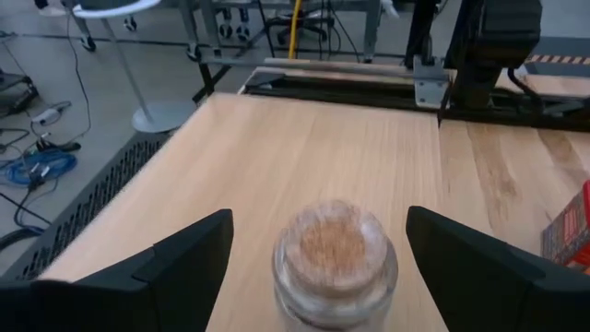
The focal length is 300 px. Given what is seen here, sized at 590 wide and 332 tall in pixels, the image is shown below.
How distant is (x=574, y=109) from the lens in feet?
1.393

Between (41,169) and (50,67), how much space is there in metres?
1.491

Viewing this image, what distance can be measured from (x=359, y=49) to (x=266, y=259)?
8.495 feet

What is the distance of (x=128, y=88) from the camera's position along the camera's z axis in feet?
7.072

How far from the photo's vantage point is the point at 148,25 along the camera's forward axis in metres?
3.100

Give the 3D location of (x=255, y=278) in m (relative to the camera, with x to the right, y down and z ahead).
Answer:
(-0.020, 0.052, 0.142)

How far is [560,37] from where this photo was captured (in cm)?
242.5

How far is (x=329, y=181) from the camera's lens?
0.612 ft

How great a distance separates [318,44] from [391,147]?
260.8 cm

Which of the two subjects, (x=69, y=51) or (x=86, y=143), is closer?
(x=86, y=143)

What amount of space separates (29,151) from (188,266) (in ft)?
6.931

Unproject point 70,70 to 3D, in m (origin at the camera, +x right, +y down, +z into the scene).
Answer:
(-1.852, -0.803, 2.411)

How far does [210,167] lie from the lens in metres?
0.202

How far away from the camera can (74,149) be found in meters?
1.642

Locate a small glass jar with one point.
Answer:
(336, 254)

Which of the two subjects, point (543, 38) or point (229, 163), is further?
point (543, 38)

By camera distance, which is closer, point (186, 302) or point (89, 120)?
point (186, 302)

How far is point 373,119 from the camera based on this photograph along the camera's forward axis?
233 millimetres
